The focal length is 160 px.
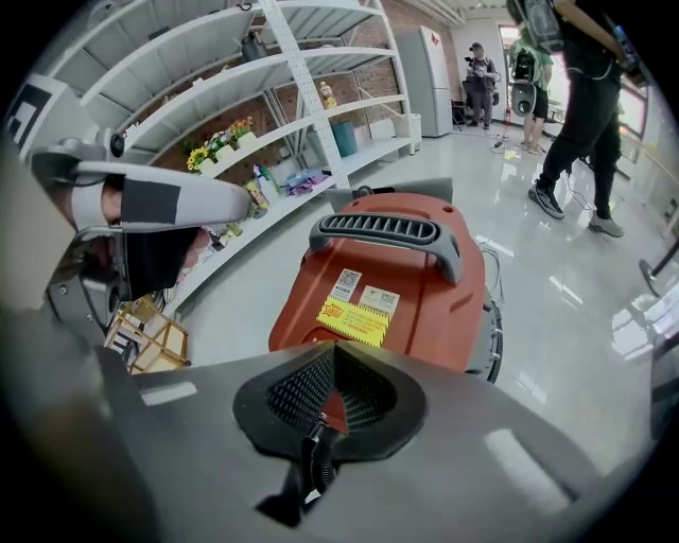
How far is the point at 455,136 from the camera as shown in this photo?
158.4 cm

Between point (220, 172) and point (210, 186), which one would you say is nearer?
point (210, 186)

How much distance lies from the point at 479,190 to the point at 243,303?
5.211 ft

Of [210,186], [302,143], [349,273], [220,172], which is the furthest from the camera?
[302,143]

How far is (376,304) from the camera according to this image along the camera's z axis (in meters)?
0.13

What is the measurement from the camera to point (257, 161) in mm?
1176

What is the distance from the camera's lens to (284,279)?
2.690ft

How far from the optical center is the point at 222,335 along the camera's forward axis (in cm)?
71.6

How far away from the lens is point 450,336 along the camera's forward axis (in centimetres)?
10.3

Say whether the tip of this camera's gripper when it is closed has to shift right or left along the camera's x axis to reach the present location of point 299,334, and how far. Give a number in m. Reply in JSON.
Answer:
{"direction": "left", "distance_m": 0.030}

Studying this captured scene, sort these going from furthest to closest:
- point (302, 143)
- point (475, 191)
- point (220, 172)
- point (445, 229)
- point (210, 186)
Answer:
point (302, 143) → point (475, 191) → point (220, 172) → point (445, 229) → point (210, 186)

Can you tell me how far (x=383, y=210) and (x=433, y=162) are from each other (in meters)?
1.51

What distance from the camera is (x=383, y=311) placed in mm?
127

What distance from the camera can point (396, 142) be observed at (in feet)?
4.05

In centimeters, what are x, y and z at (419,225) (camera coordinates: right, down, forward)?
(6.3, -3.4, 11.7)

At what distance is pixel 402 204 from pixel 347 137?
1384mm

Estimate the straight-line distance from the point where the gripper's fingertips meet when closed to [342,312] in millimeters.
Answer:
35

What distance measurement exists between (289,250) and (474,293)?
0.95 m

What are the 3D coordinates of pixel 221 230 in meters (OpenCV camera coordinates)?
(-0.905, -0.286, 1.040)

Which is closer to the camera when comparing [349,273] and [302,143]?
[349,273]

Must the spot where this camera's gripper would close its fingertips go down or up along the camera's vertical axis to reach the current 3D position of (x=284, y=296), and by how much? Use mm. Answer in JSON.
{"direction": "down", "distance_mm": 85}

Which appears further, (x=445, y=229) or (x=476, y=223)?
(x=476, y=223)

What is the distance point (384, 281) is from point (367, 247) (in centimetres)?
4.2

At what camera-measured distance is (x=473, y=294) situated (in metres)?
0.11

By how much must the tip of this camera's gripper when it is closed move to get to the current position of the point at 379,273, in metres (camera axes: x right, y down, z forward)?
(0.043, -0.049, 0.037)

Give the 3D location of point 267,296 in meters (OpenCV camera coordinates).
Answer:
(-0.376, 0.147, 0.786)

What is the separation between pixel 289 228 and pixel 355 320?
1095 millimetres
